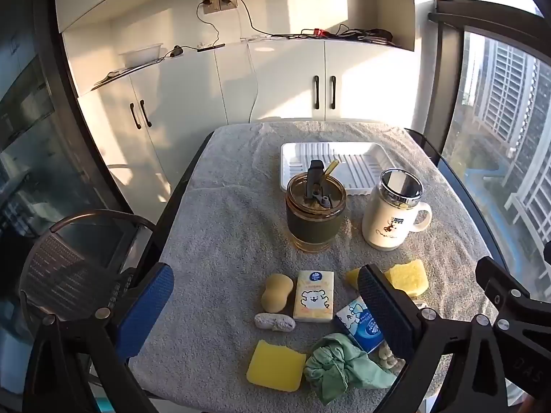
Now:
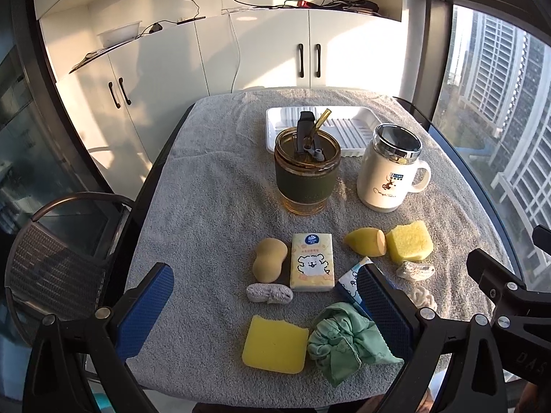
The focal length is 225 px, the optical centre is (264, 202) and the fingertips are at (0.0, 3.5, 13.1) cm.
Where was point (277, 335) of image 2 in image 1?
[278, 358]
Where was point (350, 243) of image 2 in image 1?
[350, 280]
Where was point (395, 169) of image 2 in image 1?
[396, 214]
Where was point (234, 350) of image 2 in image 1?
[240, 369]
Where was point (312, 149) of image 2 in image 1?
[320, 195]
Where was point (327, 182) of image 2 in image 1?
[333, 225]
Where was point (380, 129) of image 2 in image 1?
[385, 174]
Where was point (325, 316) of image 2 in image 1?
[321, 345]
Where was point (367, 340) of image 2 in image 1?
[356, 367]
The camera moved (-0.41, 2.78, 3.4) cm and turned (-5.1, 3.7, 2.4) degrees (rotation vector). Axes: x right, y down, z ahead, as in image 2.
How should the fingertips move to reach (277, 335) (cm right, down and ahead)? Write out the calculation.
Match in image 1: (278, 358)
Lens distortion: too large to triangulate
Depth ≈ 20.8 cm
Right of the camera ≈ 1.4 cm
Down from the camera ≈ 14.2 cm
From the fingertips = (right, down, depth) - fingertips = (1.4, 14.2, 20.8) - (0.0, 3.5, 13.1) = (1.4, 10.7, 7.7) cm
Would the fingertips close on that exact spot? no
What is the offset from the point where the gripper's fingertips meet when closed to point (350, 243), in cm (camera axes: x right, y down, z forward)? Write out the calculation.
Match in image 1: (350, 280)
Lens distortion: too large to triangulate
Depth ≈ 28.3 cm
Right of the camera ≈ 11.5 cm
Down from the camera ≈ 5.6 cm
From the fingertips = (right, down, depth) - fingertips = (11.5, 5.6, 28.3) - (0.0, 3.5, 13.1) = (11.5, 2.1, 15.2) cm
Would the fingertips close on that exact spot? no
